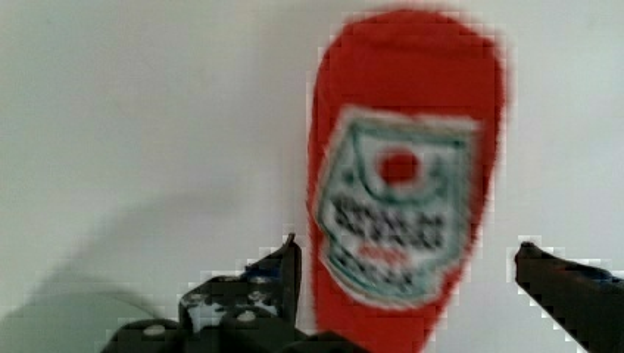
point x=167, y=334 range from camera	9.4 centimeters
